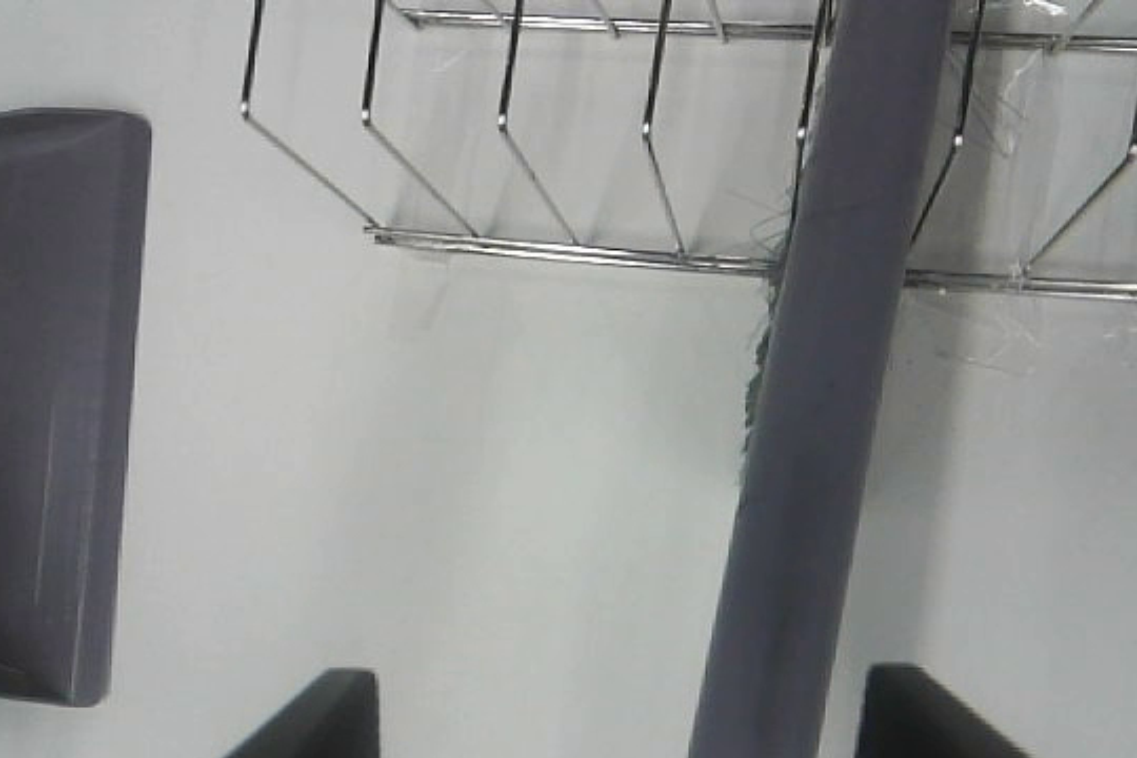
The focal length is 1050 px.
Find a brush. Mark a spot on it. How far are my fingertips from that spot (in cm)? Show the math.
Where the fingertips would meet: pixel (617, 742), depth ≈ 12.0 cm
Brush: pixel (815, 529), depth ≈ 23.4 cm
Ahead = object depth - fingertip depth = 23.4 - 12.0 = 11.4 cm
Right of the fingertips ≈ 4.4 cm
Down from the fingertips ≈ -1.8 cm
Straight-line distance = sqrt(ahead^2 + right^2 + down^2) = sqrt(11.4^2 + 4.4^2 + (-1.8)^2) = 12.4 cm
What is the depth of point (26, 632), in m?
0.41
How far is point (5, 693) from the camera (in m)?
0.40
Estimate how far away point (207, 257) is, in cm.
39.7
